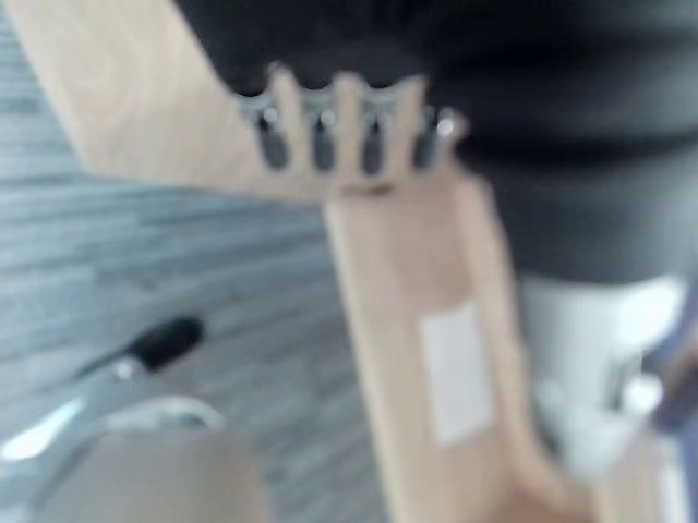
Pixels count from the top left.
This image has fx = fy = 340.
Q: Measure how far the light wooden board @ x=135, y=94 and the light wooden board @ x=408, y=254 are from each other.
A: Around 480 millimeters.
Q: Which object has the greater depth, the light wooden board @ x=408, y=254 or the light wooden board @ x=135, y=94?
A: The light wooden board @ x=408, y=254.
